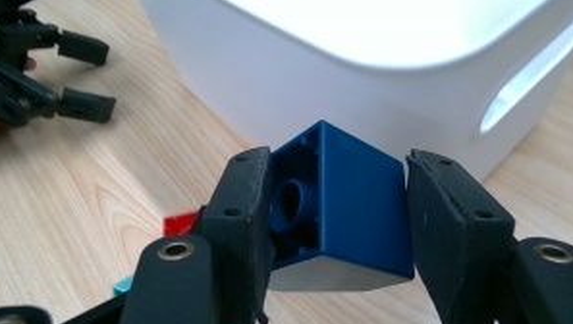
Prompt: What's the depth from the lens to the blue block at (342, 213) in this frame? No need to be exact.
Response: 9 centimeters, roughly.

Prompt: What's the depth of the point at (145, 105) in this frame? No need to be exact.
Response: 36 centimeters, roughly.

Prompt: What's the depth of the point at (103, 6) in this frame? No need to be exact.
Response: 48 centimeters, roughly.

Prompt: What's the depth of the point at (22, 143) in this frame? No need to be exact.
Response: 36 centimeters, roughly.

